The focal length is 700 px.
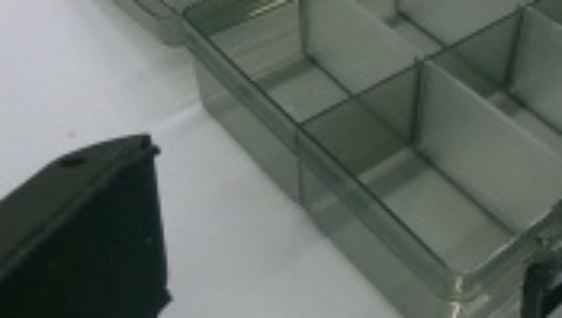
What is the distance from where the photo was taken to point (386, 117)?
0.713 ft

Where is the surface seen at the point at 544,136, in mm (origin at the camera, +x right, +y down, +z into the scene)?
(95, -8, 241)

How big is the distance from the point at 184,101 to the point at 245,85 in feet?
0.19

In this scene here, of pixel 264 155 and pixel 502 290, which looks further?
pixel 264 155

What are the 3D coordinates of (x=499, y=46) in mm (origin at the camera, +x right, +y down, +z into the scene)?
(76, -39, 232)

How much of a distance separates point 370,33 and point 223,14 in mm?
51

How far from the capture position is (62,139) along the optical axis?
0.825 feet

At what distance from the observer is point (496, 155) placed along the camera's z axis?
20.2 centimetres

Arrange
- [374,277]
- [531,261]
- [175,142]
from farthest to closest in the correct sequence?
1. [175,142]
2. [374,277]
3. [531,261]

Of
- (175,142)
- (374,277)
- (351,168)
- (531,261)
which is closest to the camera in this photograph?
(531,261)

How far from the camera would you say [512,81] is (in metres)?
0.25

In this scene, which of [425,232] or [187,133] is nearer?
[425,232]

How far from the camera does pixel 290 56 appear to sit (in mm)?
270

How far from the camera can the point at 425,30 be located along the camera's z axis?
0.28 metres

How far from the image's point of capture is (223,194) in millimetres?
233

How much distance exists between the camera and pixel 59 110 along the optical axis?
0.856 feet

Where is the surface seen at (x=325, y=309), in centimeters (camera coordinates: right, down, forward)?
(1.4, 4.3, 20.3)

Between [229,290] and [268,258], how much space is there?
0.01 meters

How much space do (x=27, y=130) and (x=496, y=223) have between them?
160 mm

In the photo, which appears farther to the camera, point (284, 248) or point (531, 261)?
point (284, 248)

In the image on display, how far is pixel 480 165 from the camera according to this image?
8.33 inches

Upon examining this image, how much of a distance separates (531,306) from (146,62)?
6.67 inches
